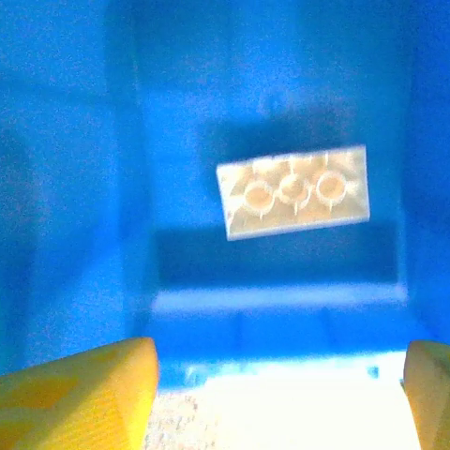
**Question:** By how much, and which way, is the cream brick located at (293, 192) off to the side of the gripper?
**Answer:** Looks like 0.6 cm right.

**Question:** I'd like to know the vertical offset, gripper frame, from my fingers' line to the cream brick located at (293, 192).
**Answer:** You need 1.2 cm up.

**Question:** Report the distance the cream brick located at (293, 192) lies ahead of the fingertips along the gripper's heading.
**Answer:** Something like 8.3 cm.

